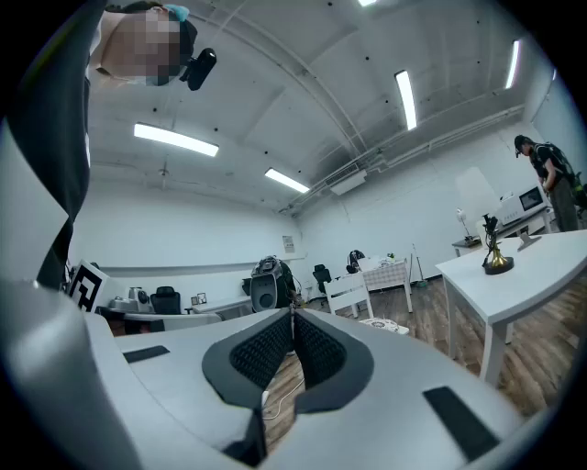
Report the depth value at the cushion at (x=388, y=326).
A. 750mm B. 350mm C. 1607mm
A.
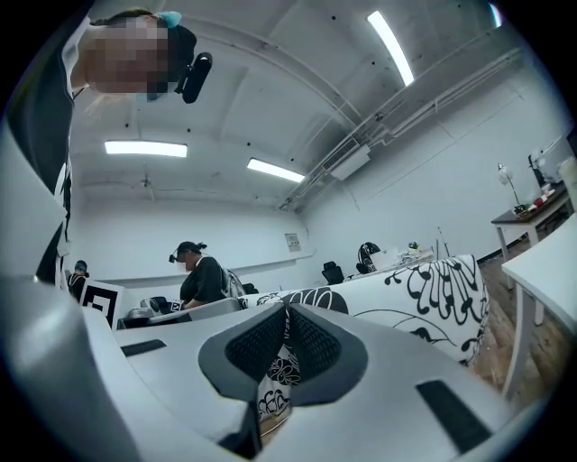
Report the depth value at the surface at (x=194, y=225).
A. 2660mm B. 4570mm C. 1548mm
A.
